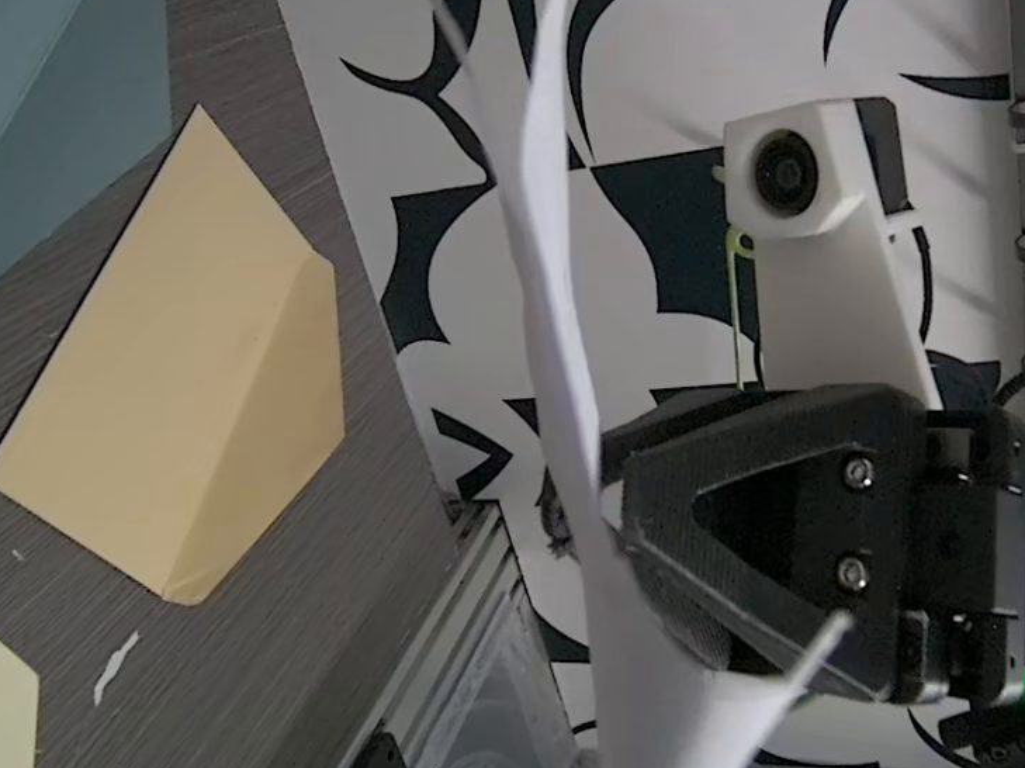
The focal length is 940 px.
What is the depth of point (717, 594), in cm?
18.1
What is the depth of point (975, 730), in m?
0.30
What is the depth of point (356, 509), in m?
0.62
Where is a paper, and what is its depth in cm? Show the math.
Pixel: (182, 418)
Endpoints: (102, 559), (294, 226)
Apparent size = sqrt((294 - 102)^2 + (559 - 226)^2) = 384 px
Real size: about 21.5 cm
Depth = focal length * real size / apparent size = 940 * 21.5 / 384 = 52.6 cm
